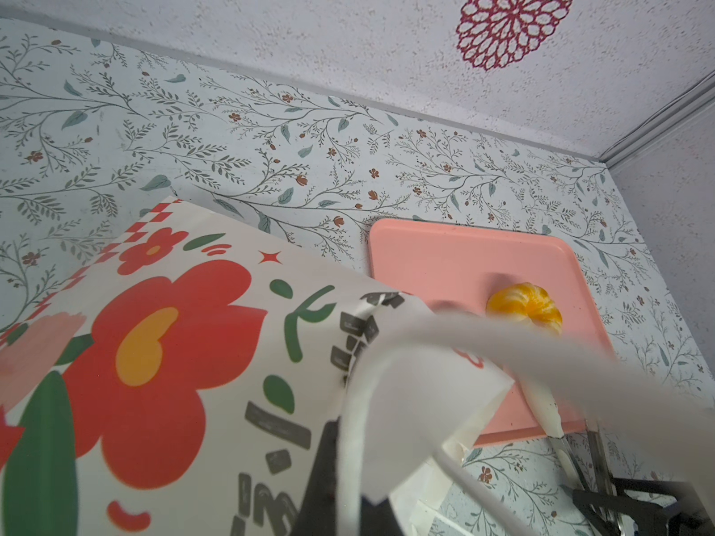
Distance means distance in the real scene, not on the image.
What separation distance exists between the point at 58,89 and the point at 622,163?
106.9cm

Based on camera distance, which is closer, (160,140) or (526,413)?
(160,140)

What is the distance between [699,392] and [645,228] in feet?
1.13

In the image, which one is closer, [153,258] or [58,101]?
[153,258]

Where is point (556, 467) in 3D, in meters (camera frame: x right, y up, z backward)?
(0.239, -0.226, -0.377)

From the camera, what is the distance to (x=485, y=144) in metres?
0.59

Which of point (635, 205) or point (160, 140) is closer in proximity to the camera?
point (160, 140)

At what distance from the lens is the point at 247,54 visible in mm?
471

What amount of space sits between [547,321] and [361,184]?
0.995 feet

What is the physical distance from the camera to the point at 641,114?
66.6cm

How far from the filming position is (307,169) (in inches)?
16.60

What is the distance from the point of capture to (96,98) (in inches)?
13.91

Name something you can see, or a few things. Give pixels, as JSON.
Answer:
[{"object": "ridged ring bun", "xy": [525, 308]}]

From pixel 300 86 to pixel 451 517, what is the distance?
1.917 feet

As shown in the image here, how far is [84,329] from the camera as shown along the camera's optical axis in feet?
0.54

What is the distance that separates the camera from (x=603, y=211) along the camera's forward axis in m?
0.64

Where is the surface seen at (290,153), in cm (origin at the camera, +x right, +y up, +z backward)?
(-9.7, 15.2, -42.2)

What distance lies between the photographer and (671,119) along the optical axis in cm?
65.3
